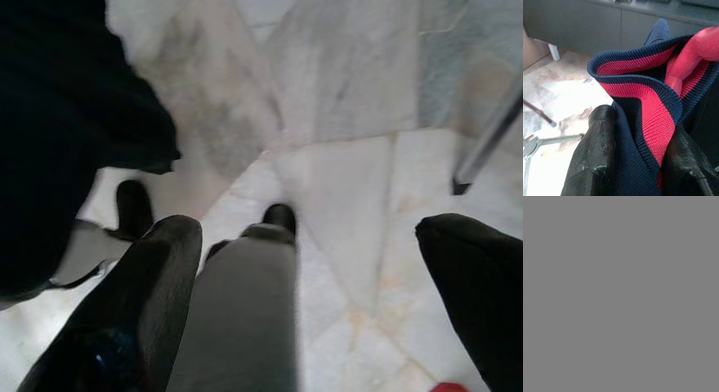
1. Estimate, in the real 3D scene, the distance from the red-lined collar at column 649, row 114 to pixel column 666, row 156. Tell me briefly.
Around 1.7 cm, point to point.
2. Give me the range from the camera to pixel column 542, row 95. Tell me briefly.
I'd say 106.0 cm.
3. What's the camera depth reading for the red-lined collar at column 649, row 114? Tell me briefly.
Its depth is about 6.5 cm.
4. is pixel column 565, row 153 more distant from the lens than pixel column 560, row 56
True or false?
false
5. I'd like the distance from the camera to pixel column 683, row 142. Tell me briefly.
Approximately 6.1 cm.
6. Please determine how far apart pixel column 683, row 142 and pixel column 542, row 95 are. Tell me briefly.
That's roughly 113.3 cm.
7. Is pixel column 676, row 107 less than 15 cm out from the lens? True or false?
true
